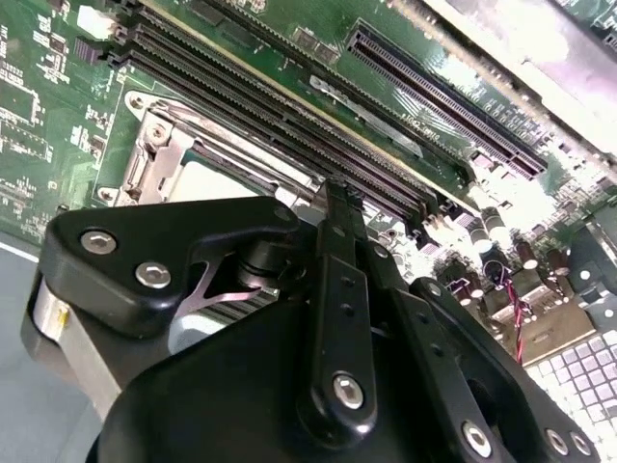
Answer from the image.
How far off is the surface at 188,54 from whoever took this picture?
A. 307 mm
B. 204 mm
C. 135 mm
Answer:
C
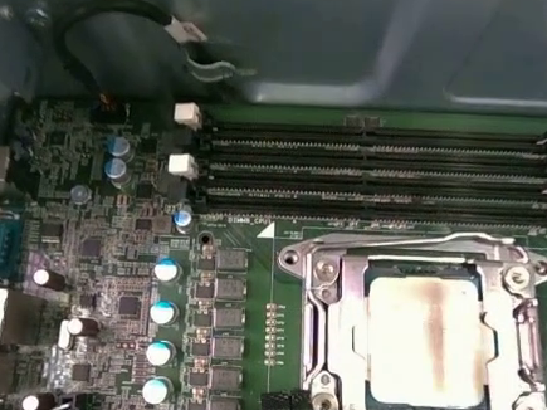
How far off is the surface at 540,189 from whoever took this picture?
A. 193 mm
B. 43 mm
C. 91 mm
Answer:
A
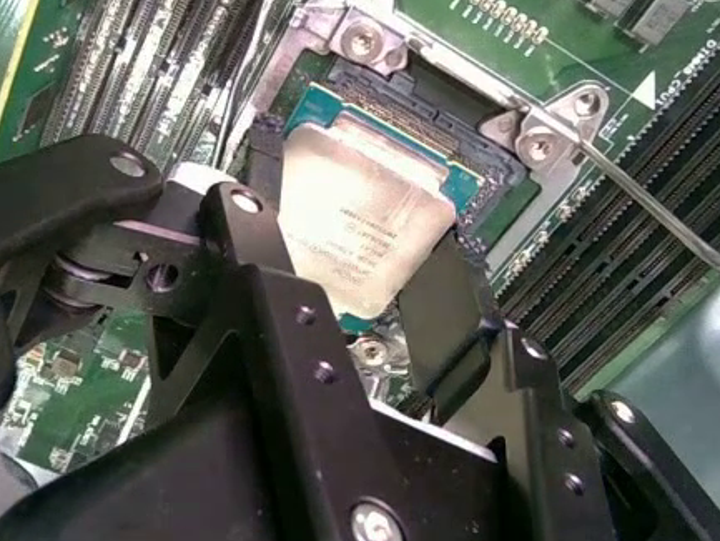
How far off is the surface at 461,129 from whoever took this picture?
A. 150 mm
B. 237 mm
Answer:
A
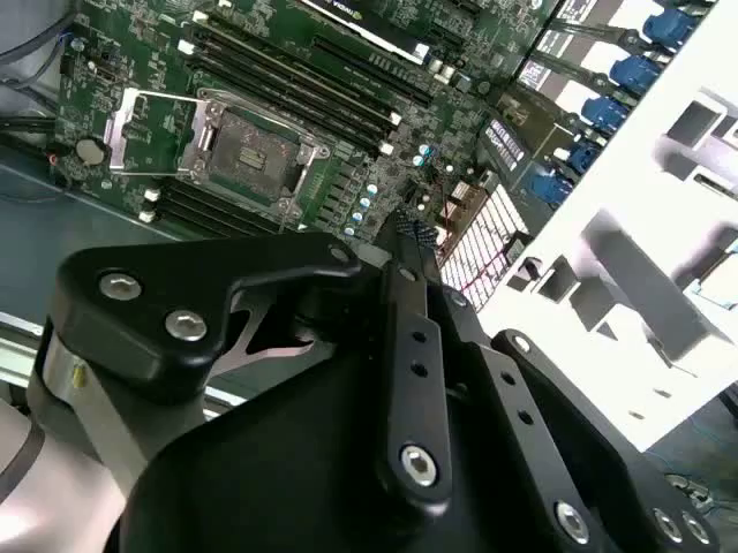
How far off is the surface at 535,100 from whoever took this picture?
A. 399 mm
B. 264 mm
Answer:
B
